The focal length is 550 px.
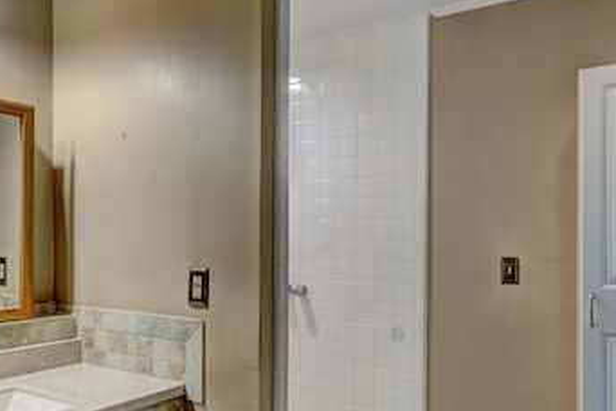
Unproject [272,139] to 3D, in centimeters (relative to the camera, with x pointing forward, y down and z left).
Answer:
(162, -19, 10)

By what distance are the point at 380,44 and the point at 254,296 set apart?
1.72m

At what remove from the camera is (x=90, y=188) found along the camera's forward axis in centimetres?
197

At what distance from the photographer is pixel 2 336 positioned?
178cm

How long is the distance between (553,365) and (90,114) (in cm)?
209

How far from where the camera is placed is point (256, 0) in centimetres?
163

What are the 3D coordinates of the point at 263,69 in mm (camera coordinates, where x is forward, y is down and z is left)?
(1612, -384, 128)

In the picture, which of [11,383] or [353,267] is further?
[353,267]

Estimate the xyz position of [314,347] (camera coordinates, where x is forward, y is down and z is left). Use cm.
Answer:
(292, 77, -3)

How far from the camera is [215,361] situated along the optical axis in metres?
1.62

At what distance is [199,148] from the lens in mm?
1711

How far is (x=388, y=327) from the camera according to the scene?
106 inches

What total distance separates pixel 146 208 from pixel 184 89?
403 mm

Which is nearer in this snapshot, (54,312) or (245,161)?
(245,161)

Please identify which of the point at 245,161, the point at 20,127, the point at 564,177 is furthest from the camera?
the point at 564,177

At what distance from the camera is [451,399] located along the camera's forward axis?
8.26ft

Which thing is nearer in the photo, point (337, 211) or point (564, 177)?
point (564, 177)

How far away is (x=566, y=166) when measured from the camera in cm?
232

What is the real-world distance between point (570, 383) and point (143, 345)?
1.72 metres

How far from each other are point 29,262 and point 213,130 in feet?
2.81

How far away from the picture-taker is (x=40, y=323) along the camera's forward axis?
1884 millimetres

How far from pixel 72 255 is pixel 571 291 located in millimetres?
1982

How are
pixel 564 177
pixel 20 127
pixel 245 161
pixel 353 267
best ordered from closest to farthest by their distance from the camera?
pixel 245 161 < pixel 20 127 < pixel 564 177 < pixel 353 267
